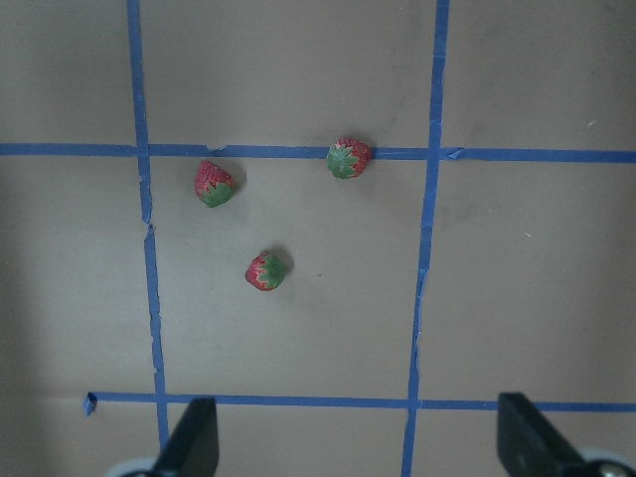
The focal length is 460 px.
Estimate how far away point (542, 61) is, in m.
0.362
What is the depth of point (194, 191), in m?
0.394
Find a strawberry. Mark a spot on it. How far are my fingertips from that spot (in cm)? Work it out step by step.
Where the fingertips would meet: pixel (354, 406), depth ≈ 16.0 cm
Strawberry: pixel (213, 183), depth ≈ 36.2 cm
Ahead = object depth - fingertip depth = 36.2 - 16.0 = 20.2 cm
Right of the fingertips ≈ -9.5 cm
Down from the fingertips ≈ -10.2 cm
Straight-line distance = √(ahead² + right² + down²) = √(20.2² + (-9.5)² + (-10.2)²) = 24.5 cm
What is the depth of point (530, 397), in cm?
43.8
